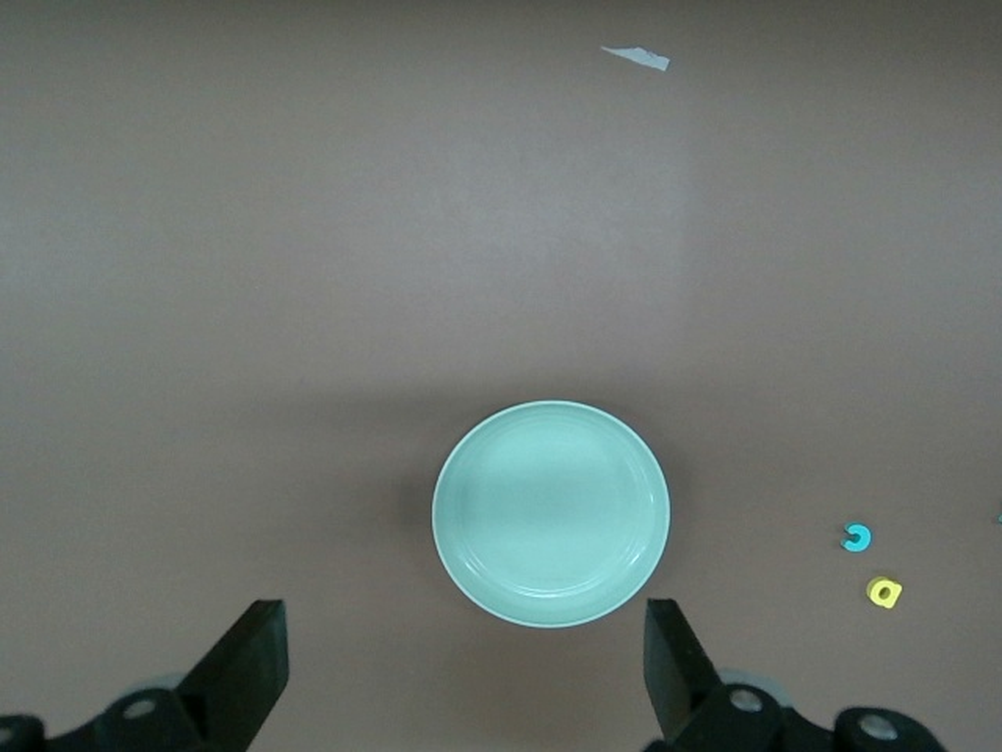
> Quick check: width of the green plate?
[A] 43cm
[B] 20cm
[B] 20cm
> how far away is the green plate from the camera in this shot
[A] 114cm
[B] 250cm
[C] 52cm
[C] 52cm
